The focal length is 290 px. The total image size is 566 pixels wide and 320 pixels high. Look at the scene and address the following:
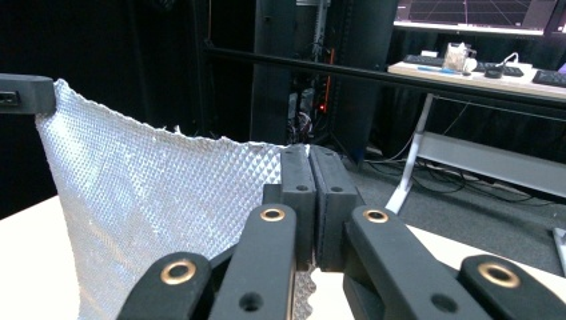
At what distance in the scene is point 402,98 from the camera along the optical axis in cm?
182.9

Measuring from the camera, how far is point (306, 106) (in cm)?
195.6

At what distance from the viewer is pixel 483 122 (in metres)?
1.65

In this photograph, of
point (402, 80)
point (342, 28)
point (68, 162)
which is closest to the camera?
point (68, 162)

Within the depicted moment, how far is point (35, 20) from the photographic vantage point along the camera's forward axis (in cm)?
94.0

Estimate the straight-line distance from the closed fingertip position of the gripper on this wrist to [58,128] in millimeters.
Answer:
189

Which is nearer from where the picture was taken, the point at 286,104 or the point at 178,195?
the point at 178,195

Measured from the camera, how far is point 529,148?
61.94 inches

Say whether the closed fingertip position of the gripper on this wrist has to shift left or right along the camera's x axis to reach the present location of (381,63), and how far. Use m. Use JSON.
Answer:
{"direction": "right", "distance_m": 0.466}

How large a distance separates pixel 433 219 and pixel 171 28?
1.57 m

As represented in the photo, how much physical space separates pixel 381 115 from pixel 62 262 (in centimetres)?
189.9

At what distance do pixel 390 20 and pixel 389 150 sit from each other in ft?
3.05

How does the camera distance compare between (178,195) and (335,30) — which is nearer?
(178,195)

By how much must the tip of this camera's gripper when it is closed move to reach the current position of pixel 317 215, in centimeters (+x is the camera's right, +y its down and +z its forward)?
(0.1, 0.9, -3.0)

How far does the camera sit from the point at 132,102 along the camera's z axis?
127.0cm

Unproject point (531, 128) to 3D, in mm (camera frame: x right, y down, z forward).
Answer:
(1334, -166, 1539)

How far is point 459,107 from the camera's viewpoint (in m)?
1.62

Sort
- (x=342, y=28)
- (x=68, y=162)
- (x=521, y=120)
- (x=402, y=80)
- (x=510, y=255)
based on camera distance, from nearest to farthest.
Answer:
1. (x=68, y=162)
2. (x=402, y=80)
3. (x=510, y=255)
4. (x=521, y=120)
5. (x=342, y=28)

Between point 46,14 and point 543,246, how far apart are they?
2.21m

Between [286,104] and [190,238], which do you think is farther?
[286,104]

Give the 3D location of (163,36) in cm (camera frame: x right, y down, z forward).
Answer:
(-53.9, -55.9, 130.8)

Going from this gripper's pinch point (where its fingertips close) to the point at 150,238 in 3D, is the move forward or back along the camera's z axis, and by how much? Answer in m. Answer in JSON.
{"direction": "forward", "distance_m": 0.068}

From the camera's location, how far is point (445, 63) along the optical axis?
1.09 m

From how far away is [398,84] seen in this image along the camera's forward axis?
94.9 cm

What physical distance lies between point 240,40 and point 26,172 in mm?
1005

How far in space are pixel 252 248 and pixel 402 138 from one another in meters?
2.03

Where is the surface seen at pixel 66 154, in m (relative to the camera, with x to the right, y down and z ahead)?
(-0.147, -0.004, 0.196)
